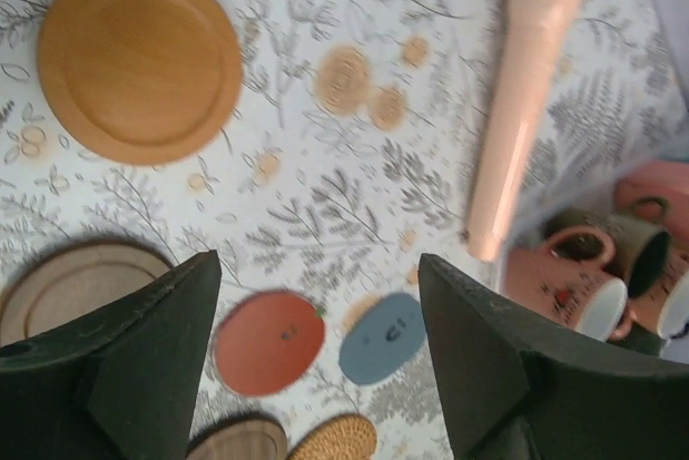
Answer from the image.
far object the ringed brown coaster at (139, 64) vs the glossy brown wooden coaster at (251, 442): the glossy brown wooden coaster
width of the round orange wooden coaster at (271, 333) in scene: 3.0 inches
